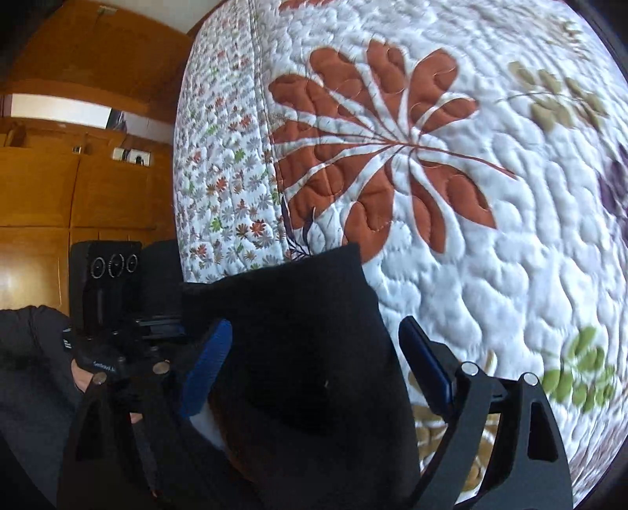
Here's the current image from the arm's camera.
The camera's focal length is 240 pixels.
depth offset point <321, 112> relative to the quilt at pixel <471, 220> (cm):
3.7
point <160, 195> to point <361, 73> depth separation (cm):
92.0
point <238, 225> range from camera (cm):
18.5
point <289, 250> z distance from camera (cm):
16.5
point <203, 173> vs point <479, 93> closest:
point <479, 93>
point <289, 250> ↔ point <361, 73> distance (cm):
13.5
